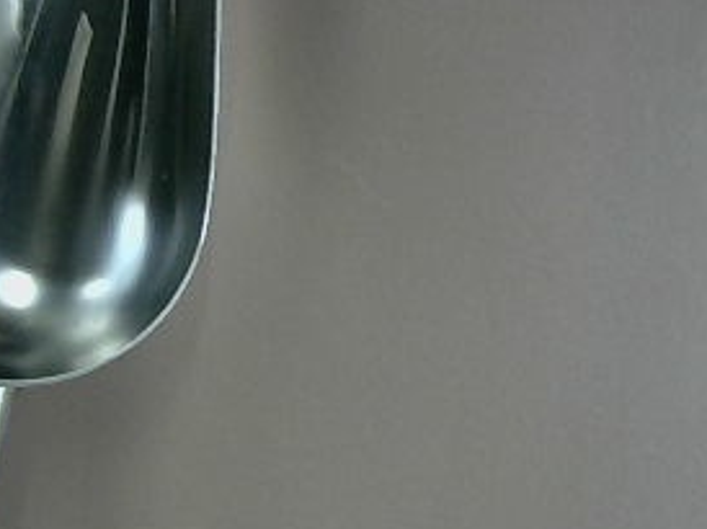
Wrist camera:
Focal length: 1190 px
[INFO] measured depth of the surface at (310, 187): 351 mm
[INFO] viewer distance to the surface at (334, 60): 349 mm
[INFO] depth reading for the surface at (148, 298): 321 mm
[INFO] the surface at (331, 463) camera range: 355 mm
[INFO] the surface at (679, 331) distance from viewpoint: 357 mm
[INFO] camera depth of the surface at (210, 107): 325 mm
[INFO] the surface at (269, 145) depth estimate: 350 mm
